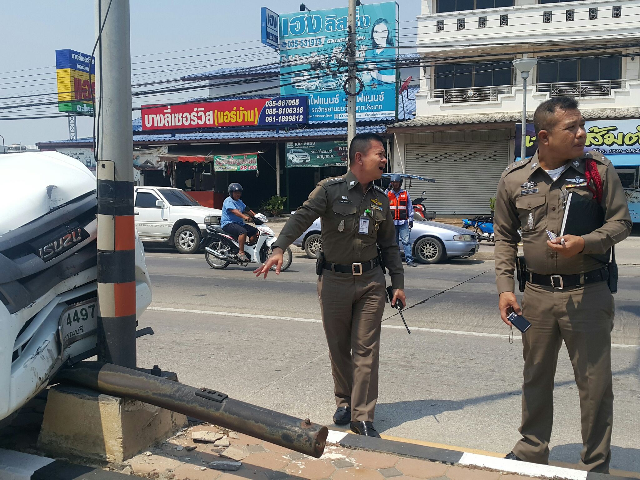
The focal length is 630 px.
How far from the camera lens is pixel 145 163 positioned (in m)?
25.5

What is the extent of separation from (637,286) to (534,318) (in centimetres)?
846

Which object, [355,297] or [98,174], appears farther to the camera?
[355,297]

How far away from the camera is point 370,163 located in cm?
415

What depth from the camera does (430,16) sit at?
80.3 ft

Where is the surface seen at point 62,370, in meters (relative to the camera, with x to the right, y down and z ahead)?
(-1.44, 0.73, 3.43)

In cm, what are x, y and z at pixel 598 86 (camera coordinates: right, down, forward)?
(1011, -558, 2359)

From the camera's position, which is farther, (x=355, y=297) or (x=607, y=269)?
(x=355, y=297)

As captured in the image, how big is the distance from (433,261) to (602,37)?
48.1 ft

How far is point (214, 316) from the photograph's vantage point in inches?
321

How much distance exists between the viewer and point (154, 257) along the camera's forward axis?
15.4 metres

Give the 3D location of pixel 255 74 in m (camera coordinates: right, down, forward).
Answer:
(-3.02, -7.70, 29.15)

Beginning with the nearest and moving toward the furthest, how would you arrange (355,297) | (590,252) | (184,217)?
(590,252) → (355,297) → (184,217)

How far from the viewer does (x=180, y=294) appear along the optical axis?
991 centimetres

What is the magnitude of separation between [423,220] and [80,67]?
67.5 ft

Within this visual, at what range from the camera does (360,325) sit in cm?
414

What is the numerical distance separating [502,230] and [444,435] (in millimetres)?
1536

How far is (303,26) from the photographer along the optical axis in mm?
27633

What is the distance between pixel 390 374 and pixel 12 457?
3.29 m

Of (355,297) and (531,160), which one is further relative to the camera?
(355,297)

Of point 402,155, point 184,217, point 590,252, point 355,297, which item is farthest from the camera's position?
point 402,155

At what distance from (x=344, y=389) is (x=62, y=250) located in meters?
2.11

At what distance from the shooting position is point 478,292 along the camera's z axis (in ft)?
32.7
